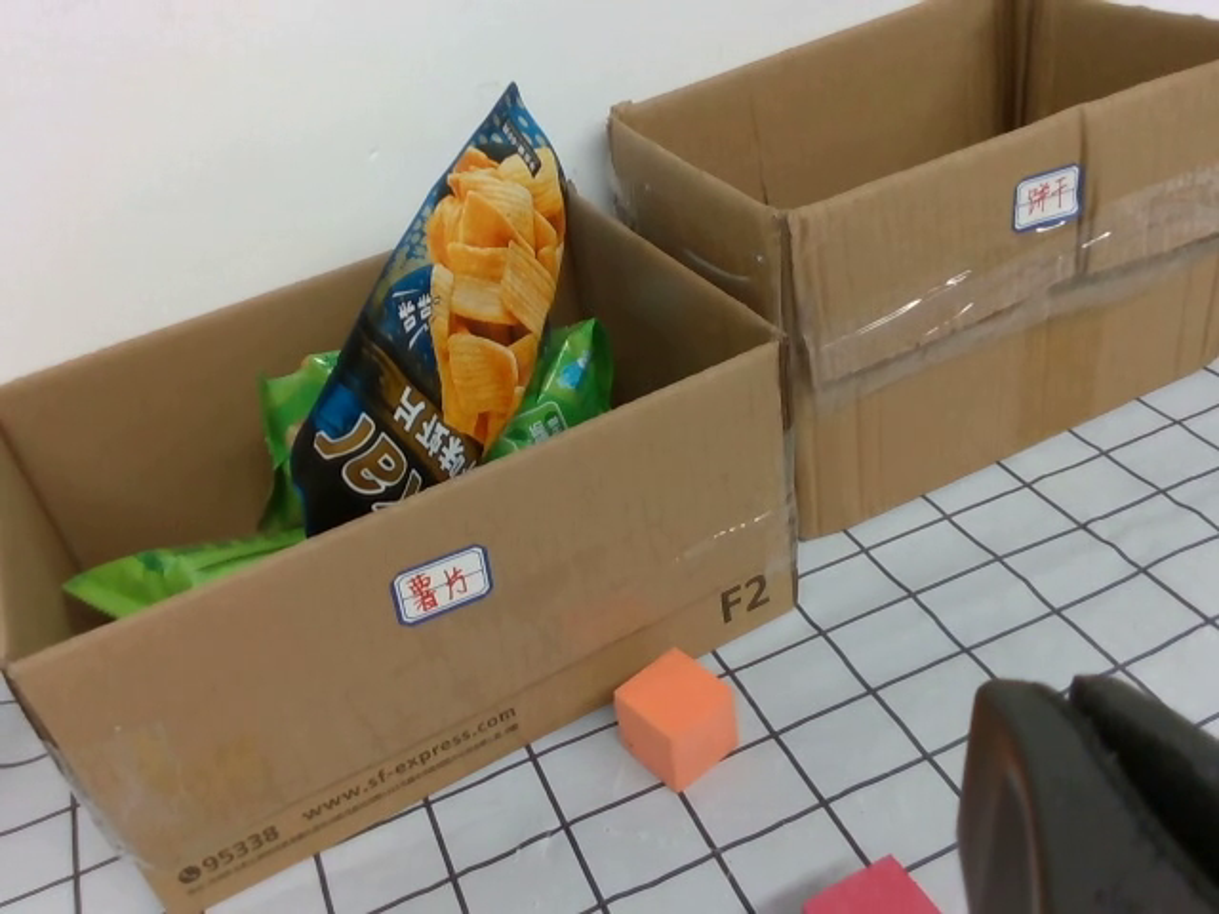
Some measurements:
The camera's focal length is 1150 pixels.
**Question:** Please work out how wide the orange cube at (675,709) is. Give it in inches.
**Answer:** About 1.9 inches, judging by the image.

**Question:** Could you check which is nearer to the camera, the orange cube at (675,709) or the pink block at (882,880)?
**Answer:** The pink block, it seems.

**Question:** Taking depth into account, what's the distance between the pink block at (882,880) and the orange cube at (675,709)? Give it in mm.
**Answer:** It comes to 109 millimetres.

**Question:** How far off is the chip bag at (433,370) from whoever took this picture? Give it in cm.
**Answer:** Its depth is about 45.6 centimetres.

